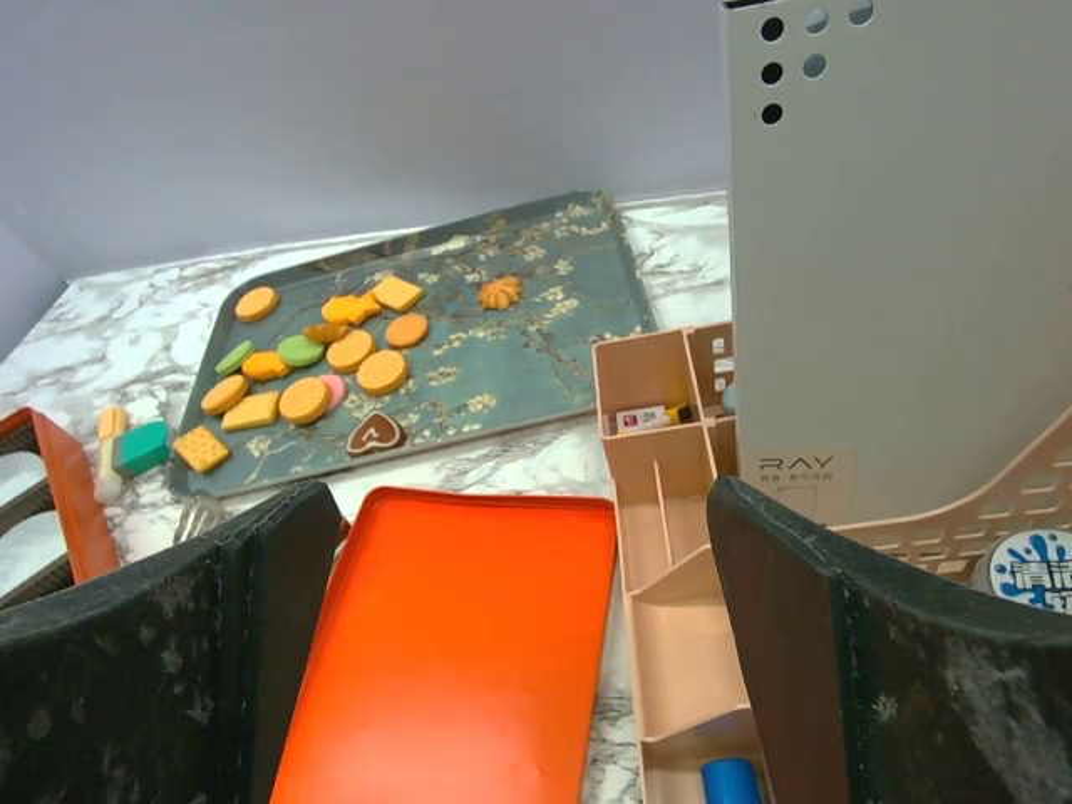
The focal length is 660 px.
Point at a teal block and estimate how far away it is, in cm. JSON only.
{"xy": [139, 451], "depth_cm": 60.1}
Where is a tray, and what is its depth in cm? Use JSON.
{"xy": [489, 372], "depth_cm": 58.2}
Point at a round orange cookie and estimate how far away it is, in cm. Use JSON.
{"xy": [304, 402], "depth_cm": 58.7}
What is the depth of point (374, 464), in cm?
55.2
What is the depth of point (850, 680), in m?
0.081
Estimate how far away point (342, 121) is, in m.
0.686
